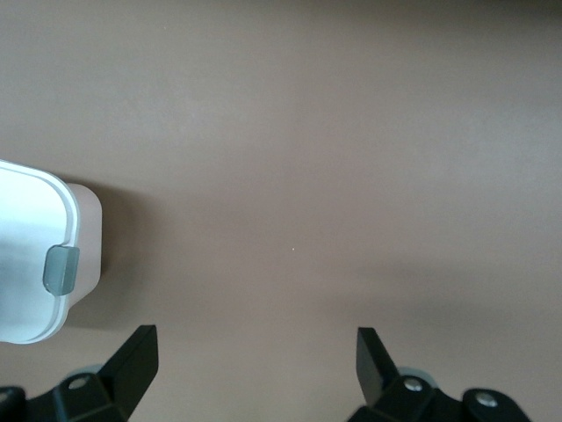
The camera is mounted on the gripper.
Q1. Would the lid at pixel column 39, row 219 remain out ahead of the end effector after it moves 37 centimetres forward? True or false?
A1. False.

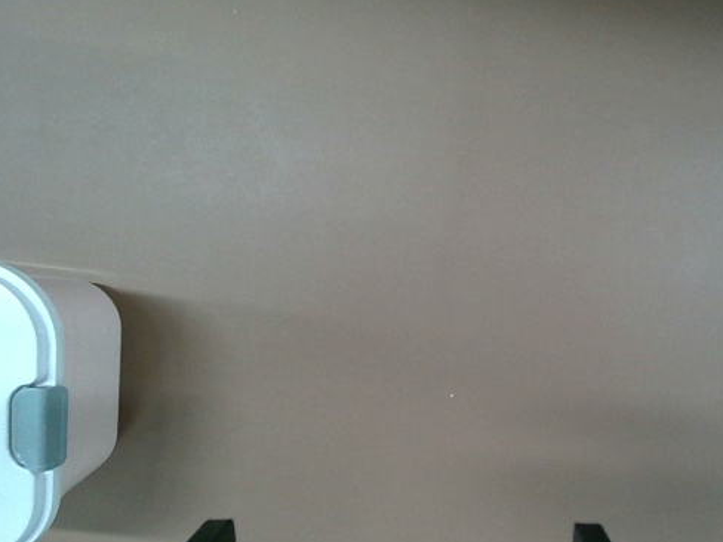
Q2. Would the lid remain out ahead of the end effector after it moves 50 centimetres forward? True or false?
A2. False.

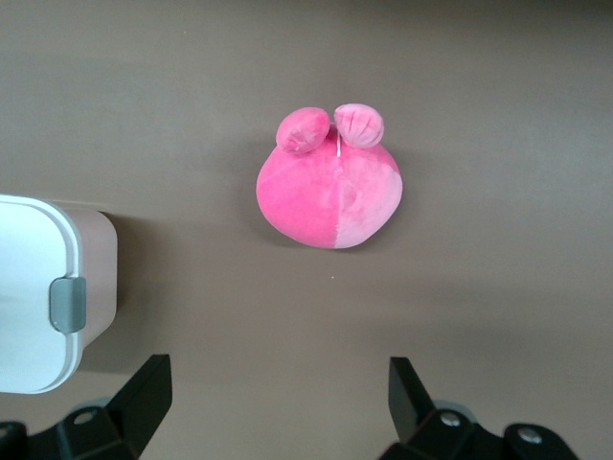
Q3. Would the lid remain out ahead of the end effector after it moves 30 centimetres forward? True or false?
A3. False.

